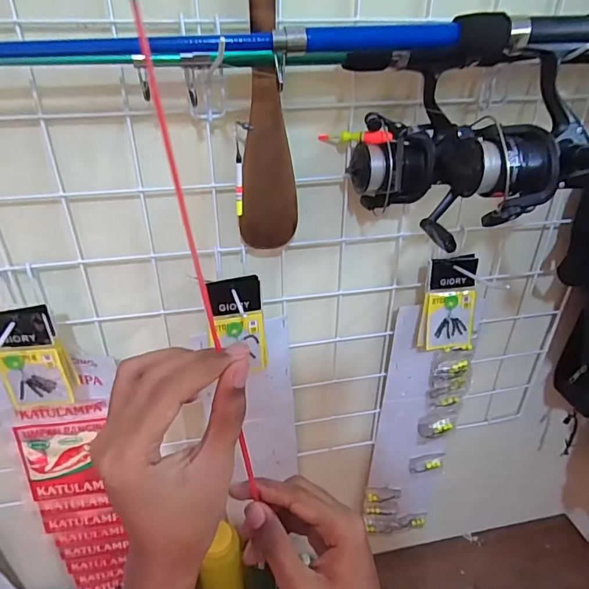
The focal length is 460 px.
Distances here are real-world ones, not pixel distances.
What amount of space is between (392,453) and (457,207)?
332 mm

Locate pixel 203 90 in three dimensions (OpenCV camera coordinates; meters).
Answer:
(-0.068, -0.152, 0.339)

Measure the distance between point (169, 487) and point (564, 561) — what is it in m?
0.800

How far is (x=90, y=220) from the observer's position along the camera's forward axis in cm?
38.4

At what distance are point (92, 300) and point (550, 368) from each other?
57.1 cm

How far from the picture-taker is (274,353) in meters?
0.476

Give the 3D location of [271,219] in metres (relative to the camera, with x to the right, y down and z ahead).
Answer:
(-0.020, -0.065, 0.394)

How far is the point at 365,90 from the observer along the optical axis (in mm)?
376

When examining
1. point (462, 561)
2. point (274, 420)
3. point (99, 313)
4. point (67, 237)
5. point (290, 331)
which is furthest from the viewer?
point (462, 561)

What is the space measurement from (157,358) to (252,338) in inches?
6.73

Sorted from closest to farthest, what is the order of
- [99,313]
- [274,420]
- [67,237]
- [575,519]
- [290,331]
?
[67,237]
[99,313]
[290,331]
[274,420]
[575,519]

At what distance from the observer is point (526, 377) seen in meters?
0.610

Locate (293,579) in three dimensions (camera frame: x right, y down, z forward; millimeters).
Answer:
(-1, 176, 282)

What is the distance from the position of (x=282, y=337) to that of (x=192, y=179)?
0.591ft

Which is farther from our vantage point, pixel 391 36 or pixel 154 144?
pixel 154 144

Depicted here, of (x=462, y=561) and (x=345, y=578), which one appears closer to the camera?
(x=345, y=578)

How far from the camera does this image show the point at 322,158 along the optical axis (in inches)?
16.15

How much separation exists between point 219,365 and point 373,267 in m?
0.264

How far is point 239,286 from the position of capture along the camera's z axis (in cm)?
41.4

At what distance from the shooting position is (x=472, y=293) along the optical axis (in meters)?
0.465

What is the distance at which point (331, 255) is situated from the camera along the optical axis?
452 mm

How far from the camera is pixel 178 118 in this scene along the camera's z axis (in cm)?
35.8

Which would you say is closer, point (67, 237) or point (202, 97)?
point (202, 97)
